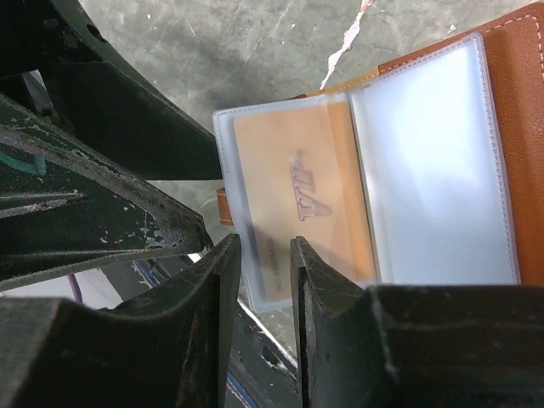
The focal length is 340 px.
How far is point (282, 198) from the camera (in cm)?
15.0
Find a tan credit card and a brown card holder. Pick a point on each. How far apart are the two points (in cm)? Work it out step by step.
Tan credit card: pixel (299, 161), depth ≈ 15.0 cm
Brown card holder: pixel (512, 37), depth ≈ 10.9 cm
Offset in the image plane ≈ 7.7 cm
Depth offset = 15.0 - 10.9 = 4.1 cm
Distance = sqrt(offset in the image plane^2 + depth offset^2) = sqrt(7.7^2 + 4.1^2) = 8.7 cm
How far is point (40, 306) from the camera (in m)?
0.033
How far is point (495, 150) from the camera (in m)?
0.116
